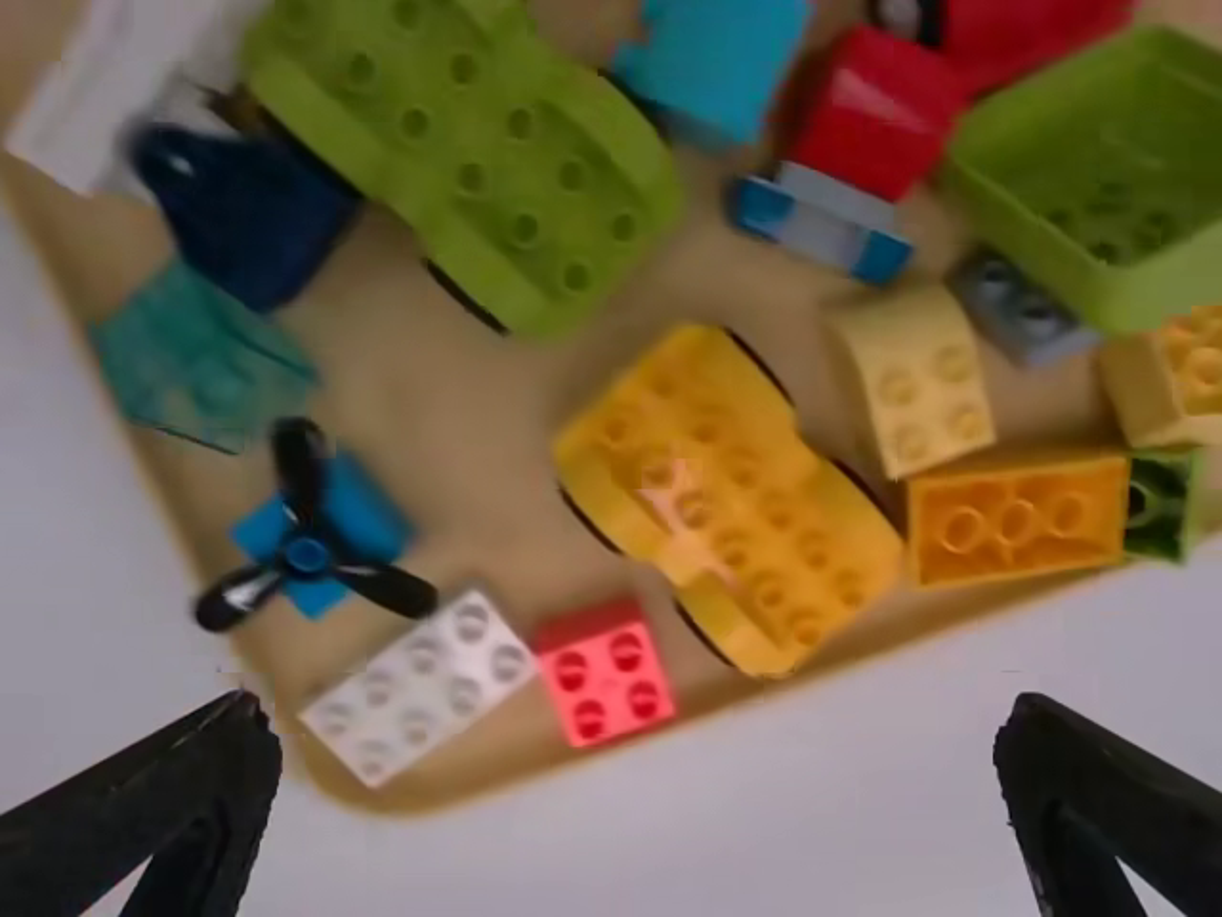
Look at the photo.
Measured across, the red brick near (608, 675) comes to 3.2 centimetres.
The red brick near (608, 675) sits 20.9 centimetres from the camera.
